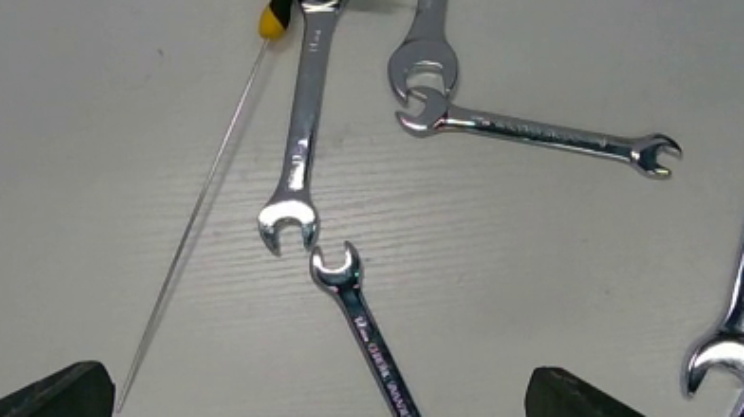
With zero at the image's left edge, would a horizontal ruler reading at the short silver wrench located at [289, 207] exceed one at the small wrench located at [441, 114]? no
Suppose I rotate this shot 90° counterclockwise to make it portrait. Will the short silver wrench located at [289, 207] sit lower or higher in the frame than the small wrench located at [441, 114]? lower
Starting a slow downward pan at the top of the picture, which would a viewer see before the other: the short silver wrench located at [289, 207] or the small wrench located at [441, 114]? the small wrench
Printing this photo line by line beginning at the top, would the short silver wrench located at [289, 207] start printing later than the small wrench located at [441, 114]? yes
